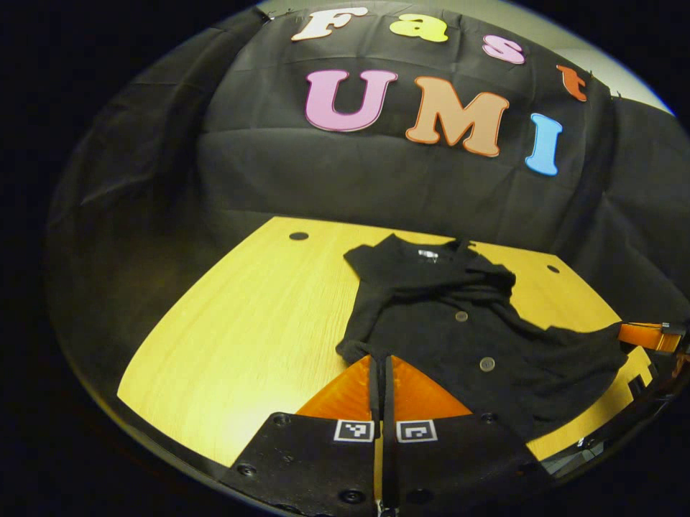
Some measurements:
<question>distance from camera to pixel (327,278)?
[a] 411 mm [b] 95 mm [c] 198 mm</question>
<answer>a</answer>
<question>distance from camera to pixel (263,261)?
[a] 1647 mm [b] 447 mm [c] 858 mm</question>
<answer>b</answer>
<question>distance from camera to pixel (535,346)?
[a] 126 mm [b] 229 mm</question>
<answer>b</answer>
